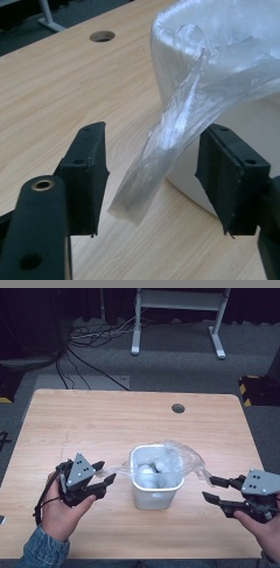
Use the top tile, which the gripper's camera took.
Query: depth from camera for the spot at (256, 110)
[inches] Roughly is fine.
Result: roughly 5 inches
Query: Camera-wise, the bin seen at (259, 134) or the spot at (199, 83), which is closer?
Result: the spot at (199, 83)
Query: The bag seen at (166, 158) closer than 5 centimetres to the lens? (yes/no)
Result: no
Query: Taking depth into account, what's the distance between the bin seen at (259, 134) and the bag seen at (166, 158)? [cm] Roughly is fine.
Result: roughly 7 centimetres
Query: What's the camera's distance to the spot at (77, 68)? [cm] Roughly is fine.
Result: roughly 42 centimetres
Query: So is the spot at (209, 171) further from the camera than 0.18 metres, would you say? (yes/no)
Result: no
